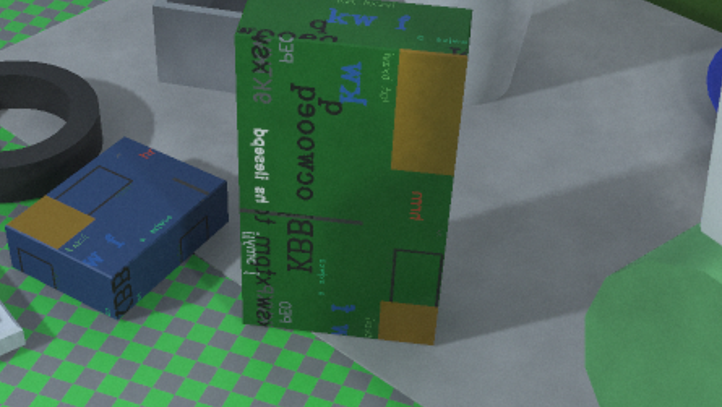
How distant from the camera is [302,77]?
516mm

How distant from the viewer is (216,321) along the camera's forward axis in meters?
0.615

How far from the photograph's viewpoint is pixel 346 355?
0.600 m

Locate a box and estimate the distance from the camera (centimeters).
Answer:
(346, 161), 54.1 centimeters

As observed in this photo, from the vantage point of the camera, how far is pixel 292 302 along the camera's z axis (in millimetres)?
598

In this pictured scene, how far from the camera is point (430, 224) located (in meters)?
0.557

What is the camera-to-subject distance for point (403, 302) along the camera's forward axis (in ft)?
1.934
